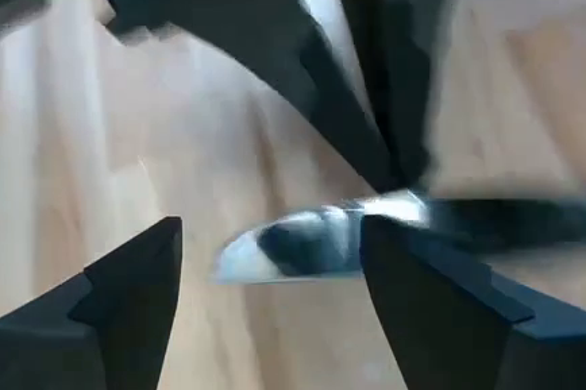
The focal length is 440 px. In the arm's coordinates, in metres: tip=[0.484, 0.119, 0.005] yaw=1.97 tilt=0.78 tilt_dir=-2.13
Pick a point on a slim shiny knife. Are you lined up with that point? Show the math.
Slim shiny knife: pixel (322, 242)
Where the gripper would land if lowered vertically: (299, 240)
Offset right in the image ~ 0.006 m
Offset up in the image ~ 0.000 m
Image right, in the arm's axes = (cos(yaw), sin(yaw)) = (cos(1.97), sin(1.97)) = (-0.389, 0.921)
Image up, in the arm's axes = (-sin(yaw), cos(yaw)) = (-0.921, -0.389)
Move = offset right * image right + offset up * image up = 0.006 * (-0.389, 0.921) + 0.000 * (-0.921, -0.389) = (-0.002, 0.006) m
Goal = tip + move = (0.484, 0.119) + (-0.002, 0.006) = (0.482, 0.125) m
Length of the move = sqrt((-0.002)**2 + 0.006**2) = 0.006 m
Lined up (within 0.02 m)? 0.006 < 0.02, so yes
